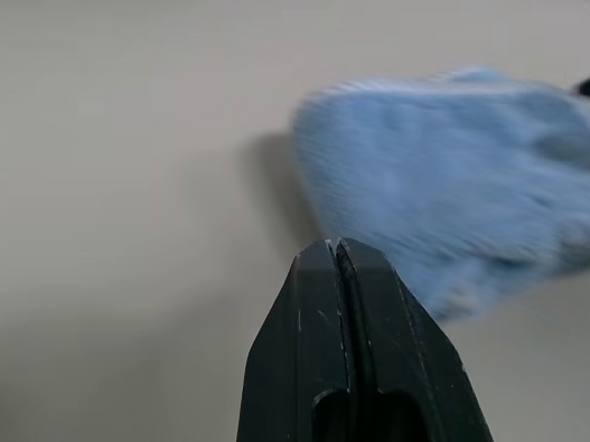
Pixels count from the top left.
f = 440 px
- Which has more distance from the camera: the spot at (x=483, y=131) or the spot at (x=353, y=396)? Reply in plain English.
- It would be the spot at (x=483, y=131).
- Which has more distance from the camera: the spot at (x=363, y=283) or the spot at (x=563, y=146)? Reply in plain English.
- It would be the spot at (x=563, y=146).
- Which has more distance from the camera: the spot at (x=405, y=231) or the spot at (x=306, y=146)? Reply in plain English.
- It would be the spot at (x=306, y=146).
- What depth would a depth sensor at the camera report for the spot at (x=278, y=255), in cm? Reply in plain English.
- I'd say 16.8 centimeters.
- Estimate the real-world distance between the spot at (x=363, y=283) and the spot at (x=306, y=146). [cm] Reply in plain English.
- Roughly 11.3 centimeters in a straight line.
